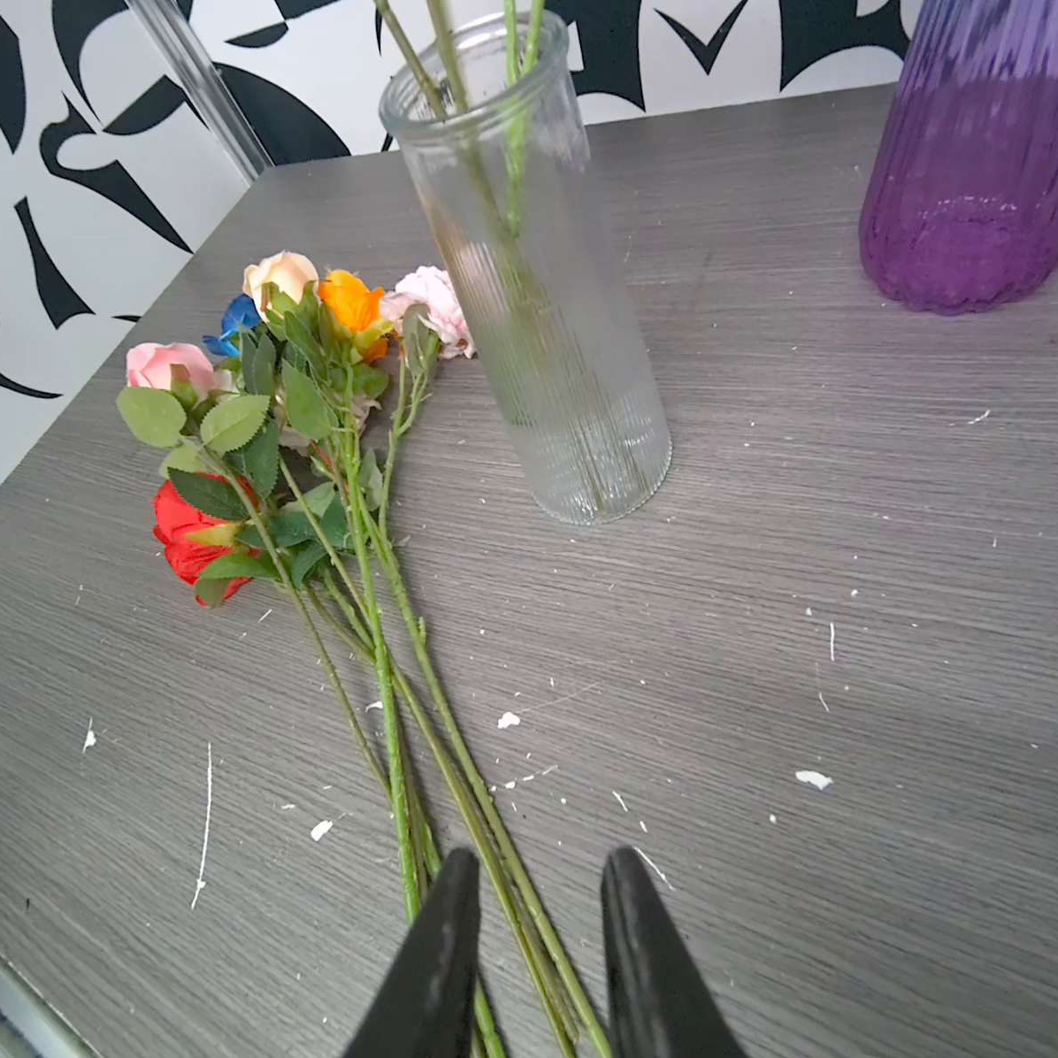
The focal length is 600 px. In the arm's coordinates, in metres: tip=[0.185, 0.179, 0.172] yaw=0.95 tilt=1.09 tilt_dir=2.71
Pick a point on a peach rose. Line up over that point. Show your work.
Peach rose: pixel (284, 271)
Spot straight below the gripper: (691, 925)
Error right in the picture ≈ -0.219 m
Error up in the picture ≈ 0.372 m
Picture right, in the arm's axes = (cos(yaw), sin(yaw)) = (cos(0.95), sin(0.95)) = (0.582, 0.813)
Picture up, in the arm's axes = (-sin(yaw), cos(yaw)) = (-0.813, 0.582)
Move = error right · picture right + error up · picture up = -0.219 · (0.582, 0.813) + 0.372 · (-0.813, 0.582) = (-0.430, 0.038) m
New position = tip + move = (0.185, 0.179) + (-0.430, 0.038) = (-0.245, 0.217) m
Distance to move = √((-0.430)² + 0.038²) = 0.432 m
Lined up before moving (within 0.02 m)? 0.432 ≥ 0.02, so no
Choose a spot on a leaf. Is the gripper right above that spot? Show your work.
Leaf: pixel (149, 407)
Spot straight below the gripper: (691, 925)
Error right in the picture ≈ -0.309 m
Error up in the picture ≈ 0.282 m
Picture right, in the arm's axes = (cos(yaw), sin(yaw)) = (cos(0.95), sin(0.95)) = (0.582, 0.813)
Picture up, in the arm's axes = (-sin(yaw), cos(yaw)) = (-0.813, 0.582)
Move = error right · picture right + error up · picture up = -0.309 · (0.582, 0.813) + 0.282 · (-0.813, 0.582) = (-0.409, -0.087) m
New position = tip + move = (0.185, 0.179) + (-0.409, -0.087) = (-0.224, 0.092) m
Distance to move = √((-0.409)² + (-0.087)²) = 0.418 m
Lined up (within 0.02 m)? 0.418 ≥ 0.02, so no
